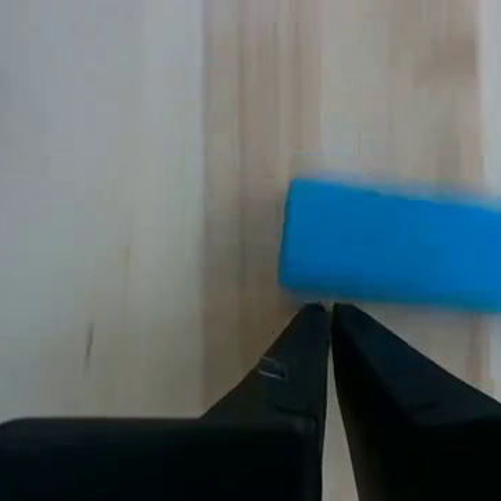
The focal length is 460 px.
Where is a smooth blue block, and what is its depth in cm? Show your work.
Location: (446, 249)
Opposite edges: (439, 303), (451, 194)
Size in pixels = √((451 - 439)² + (303 - 194)²) = 110 px
Physical size ≈ 2.4 cm
Depth = focal length × physical size / size in pixels = 460 × 2.4 / 110 = 10.0 cm
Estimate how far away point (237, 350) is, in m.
0.106
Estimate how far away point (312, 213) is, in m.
0.096
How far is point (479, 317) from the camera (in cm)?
11.2
